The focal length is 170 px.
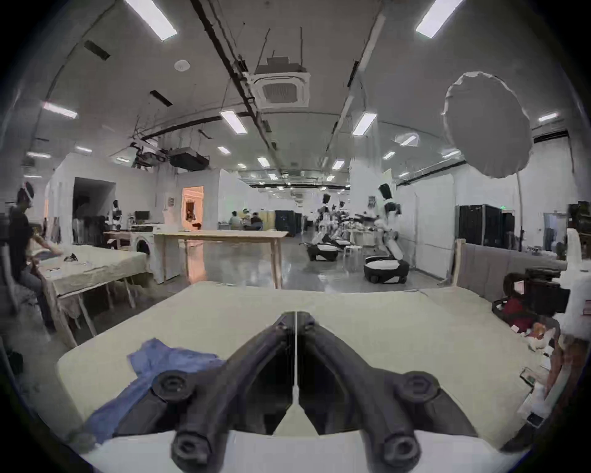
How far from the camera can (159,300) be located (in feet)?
5.00

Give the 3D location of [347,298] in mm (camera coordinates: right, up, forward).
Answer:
(317, -373, 991)

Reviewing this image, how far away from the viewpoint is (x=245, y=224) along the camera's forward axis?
21.402ft

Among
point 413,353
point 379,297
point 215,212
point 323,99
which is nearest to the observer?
point 413,353

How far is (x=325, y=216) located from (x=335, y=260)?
1.05 m

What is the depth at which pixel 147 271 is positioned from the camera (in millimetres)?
1367

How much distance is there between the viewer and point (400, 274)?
227.1 centimetres

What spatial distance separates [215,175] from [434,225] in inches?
288.45

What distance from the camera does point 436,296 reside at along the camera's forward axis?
877 millimetres

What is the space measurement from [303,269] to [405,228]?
2395mm

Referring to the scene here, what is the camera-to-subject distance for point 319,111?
17.393 ft

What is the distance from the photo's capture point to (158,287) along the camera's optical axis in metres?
1.85

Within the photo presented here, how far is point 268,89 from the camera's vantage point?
2331 mm

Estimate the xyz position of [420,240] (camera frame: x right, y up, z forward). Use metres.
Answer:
(2.404, -0.058, 2.832)

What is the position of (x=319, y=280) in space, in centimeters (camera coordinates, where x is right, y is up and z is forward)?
(38.2, -69.3, 272.6)

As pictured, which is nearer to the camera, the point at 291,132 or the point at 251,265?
the point at 251,265

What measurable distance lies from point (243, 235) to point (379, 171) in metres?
5.50

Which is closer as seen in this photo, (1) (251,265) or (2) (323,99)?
(1) (251,265)

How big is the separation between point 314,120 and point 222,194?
4.79m

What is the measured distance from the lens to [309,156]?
327.68 inches

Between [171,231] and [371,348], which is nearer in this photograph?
[371,348]

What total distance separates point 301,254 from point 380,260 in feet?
8.42

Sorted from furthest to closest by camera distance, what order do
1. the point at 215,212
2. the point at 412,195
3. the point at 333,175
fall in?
1. the point at 333,175
2. the point at 215,212
3. the point at 412,195
